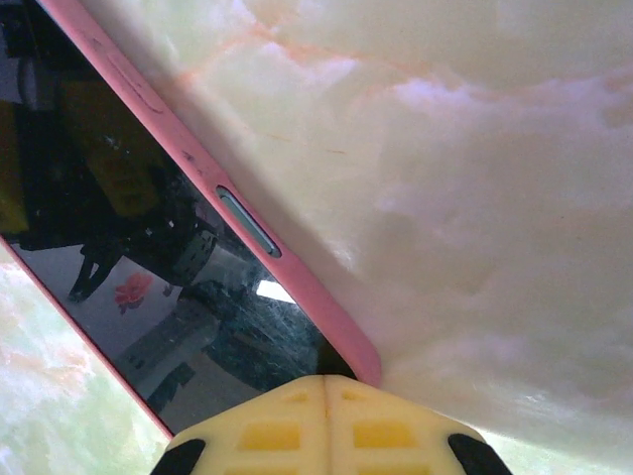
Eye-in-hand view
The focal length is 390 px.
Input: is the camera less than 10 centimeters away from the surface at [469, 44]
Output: yes
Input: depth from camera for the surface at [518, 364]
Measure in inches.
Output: 3.2 inches
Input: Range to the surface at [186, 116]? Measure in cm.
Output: 9.4 centimeters
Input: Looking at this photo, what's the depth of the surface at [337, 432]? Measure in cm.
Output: 6.5 centimeters
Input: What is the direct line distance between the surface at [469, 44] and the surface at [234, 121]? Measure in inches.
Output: 2.0 inches
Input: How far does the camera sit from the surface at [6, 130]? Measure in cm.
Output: 10.5 centimeters
